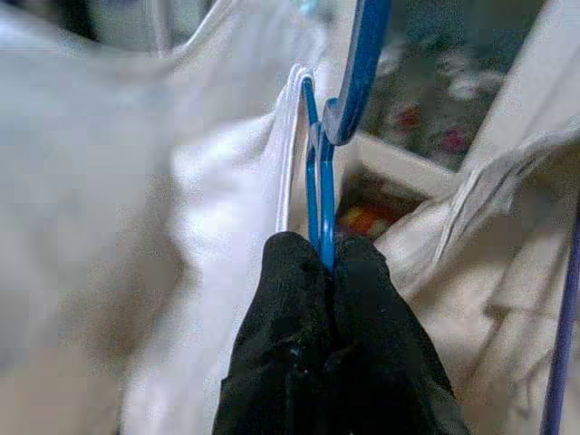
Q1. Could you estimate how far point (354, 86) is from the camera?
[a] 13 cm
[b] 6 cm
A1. [b]

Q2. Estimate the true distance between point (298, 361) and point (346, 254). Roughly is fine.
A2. 3 cm.

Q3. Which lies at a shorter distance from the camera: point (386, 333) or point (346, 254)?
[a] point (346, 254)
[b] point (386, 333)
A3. [b]

